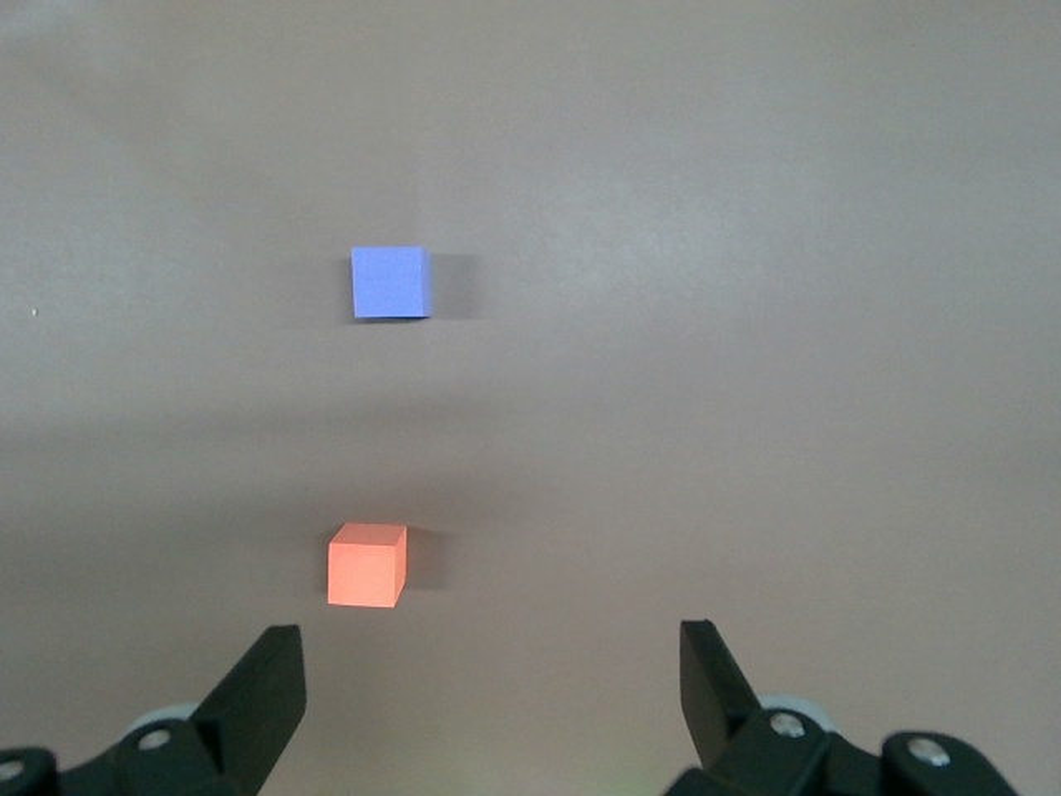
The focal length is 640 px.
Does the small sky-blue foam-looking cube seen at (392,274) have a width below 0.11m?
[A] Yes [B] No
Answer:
A
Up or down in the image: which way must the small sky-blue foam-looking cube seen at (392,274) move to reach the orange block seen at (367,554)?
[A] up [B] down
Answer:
B
